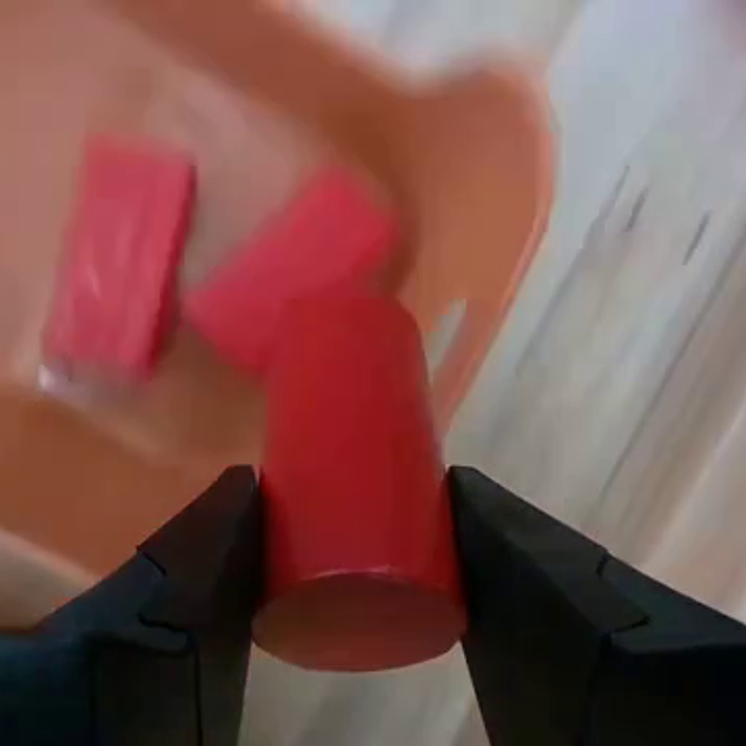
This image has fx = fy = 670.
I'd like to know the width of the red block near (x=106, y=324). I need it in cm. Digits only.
2.9
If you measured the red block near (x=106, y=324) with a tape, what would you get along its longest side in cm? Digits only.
6.3
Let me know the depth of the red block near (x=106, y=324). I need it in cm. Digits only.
18.1
